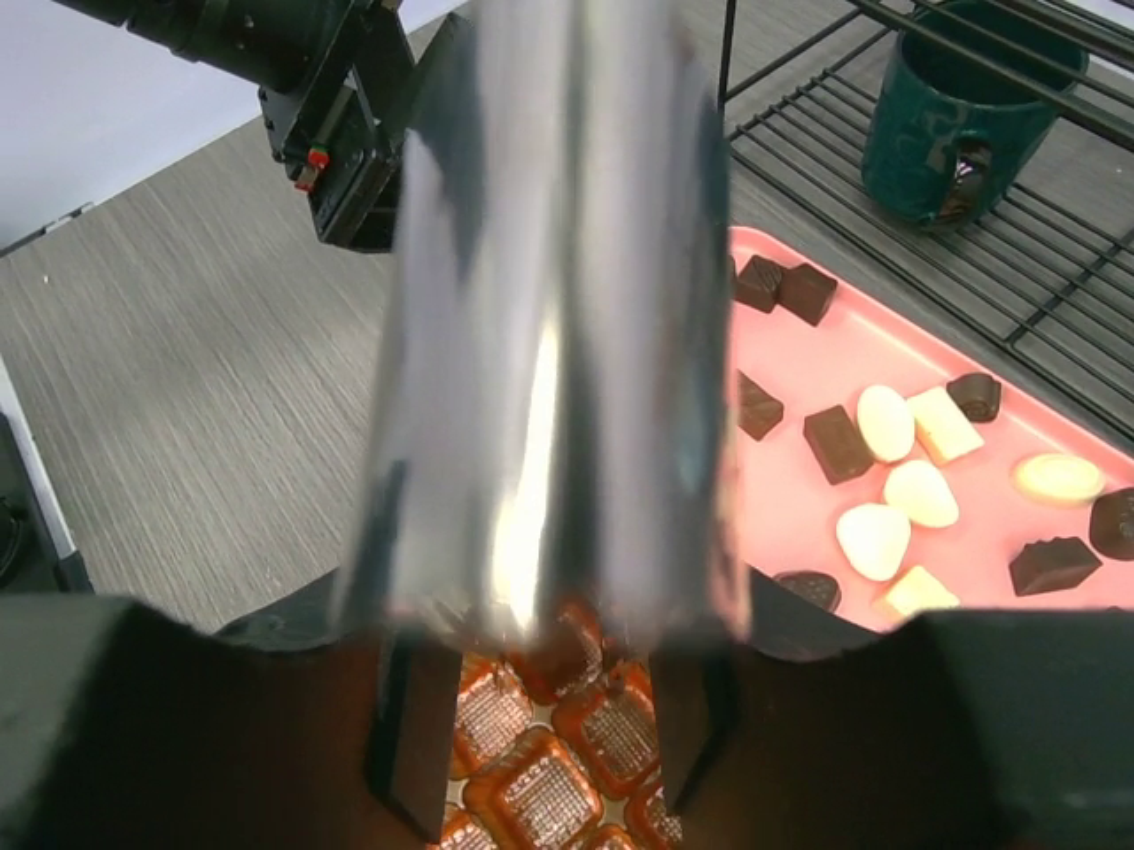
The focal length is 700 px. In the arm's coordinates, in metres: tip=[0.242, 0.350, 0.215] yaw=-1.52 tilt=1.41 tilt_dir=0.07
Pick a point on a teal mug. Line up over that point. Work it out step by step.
Teal mug: pixel (954, 133)
Going straight down, the gripper lands at: (611, 677)
Gap right in the picture ≈ 0.179 m
Gap up in the picture ≈ 0.236 m
Picture right, in the arm's axes = (cos(yaw), sin(yaw)) = (cos(-1.52), sin(-1.52)) = (0.051, -0.999)
Picture up, in the arm's axes = (-sin(yaw), cos(yaw)) = (0.999, 0.051)
Move = gap right × picture right + gap up × picture up = 0.179 × (0.051, -0.999) + 0.236 × (0.999, 0.051) = (0.245, -0.167) m
Target = tip + move = (0.242, 0.350) + (0.245, -0.167) = (0.487, 0.183) m
Length of the move = √(0.245² + (-0.167)²) = 0.297 m
Lined up already (within 0.02 m)? 0.297 ≥ 0.02, so no
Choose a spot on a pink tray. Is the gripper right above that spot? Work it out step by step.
Pink tray: pixel (817, 370)
Going straight down, the gripper lands at: (611, 677)
Gap right in the picture ≈ 0.115 m
Gap up in the picture ≈ 0.157 m
Picture right, in the arm's axes = (cos(yaw), sin(yaw)) = (cos(-1.52), sin(-1.52)) = (0.051, -0.999)
Picture up, in the arm's axes = (-sin(yaw), cos(yaw)) = (0.999, 0.051)
Move = gap right × picture right + gap up × picture up = 0.115 × (0.051, -0.999) + 0.157 × (0.999, 0.051) = (0.163, -0.107) m
Target = tip + move = (0.242, 0.350) + (0.163, -0.107) = (0.405, 0.243) m
Length of the move = √(0.163² + (-0.107)²) = 0.195 m
Lined up (within 0.02 m)? 0.195 ≥ 0.02, so no
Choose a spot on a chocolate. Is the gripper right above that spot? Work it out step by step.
Chocolate: pixel (1049, 565)
Going straight down, the gripper lands at: (611, 677)
Gap right in the picture ≈ 0.193 m
Gap up in the picture ≈ 0.041 m
Picture right, in the arm's axes = (cos(yaw), sin(yaw)) = (cos(-1.52), sin(-1.52)) = (0.051, -0.999)
Picture up, in the arm's axes = (-sin(yaw), cos(yaw)) = (0.999, 0.051)
Move = gap right × picture right + gap up × picture up = 0.193 × (0.051, -0.999) + 0.041 × (0.999, 0.051) = (0.051, -0.191) m
Target = tip + move = (0.242, 0.350) + (0.051, -0.191) = (0.293, 0.159) m
Length of the move = √(0.051² + (-0.191)²) = 0.198 m
Lined up (within 0.02 m)? 0.198 ≥ 0.02, so no
